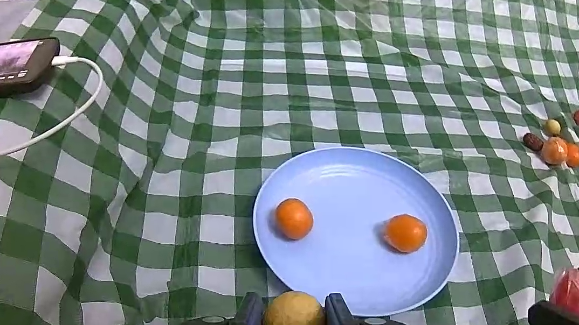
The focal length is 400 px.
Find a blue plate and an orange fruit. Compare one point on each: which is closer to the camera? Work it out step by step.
Blue plate: at (350, 189), depth: about 42.6 cm
Orange fruit: at (404, 231), depth: about 37.0 cm
Comparison: 37.0 < 42.6
Closer to the camera: orange fruit
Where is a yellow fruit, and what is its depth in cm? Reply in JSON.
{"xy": [294, 320], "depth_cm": 12.5}
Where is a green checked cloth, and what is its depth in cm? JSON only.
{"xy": [416, 5], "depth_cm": 61.4}
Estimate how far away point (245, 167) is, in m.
0.434
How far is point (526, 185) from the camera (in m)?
0.460
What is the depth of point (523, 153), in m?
0.499
